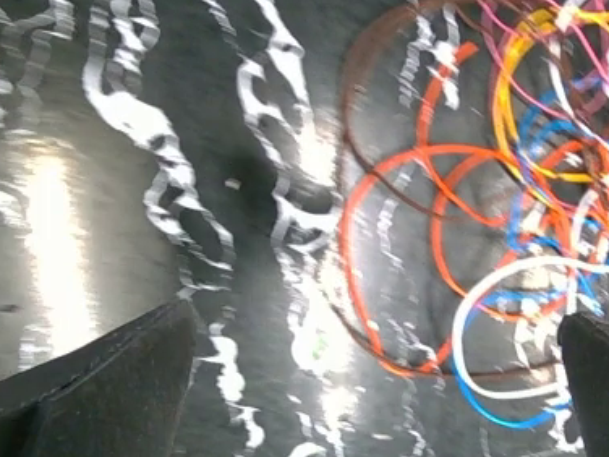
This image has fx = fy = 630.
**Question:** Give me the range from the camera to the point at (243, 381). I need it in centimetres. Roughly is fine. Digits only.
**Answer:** 27

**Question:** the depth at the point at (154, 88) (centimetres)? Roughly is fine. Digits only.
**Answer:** 25

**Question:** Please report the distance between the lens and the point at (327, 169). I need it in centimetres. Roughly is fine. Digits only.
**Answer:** 26

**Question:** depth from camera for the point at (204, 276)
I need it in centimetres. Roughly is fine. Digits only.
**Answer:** 26

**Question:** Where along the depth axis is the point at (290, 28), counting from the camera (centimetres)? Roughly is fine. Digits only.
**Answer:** 25

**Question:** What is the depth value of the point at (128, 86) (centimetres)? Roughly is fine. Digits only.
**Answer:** 25

